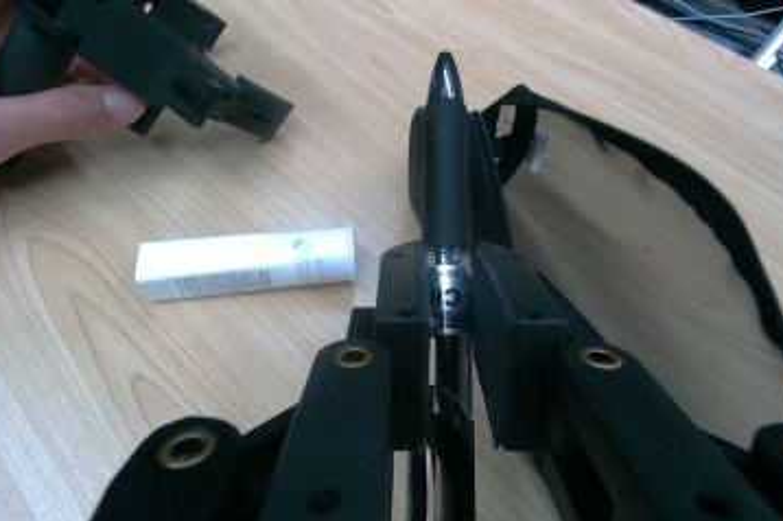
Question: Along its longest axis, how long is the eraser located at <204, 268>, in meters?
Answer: 0.087 meters end to end.

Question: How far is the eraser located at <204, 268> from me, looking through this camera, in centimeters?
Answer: 19.4 centimeters, roughly.

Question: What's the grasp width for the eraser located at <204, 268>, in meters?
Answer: About 0.022 meters across.

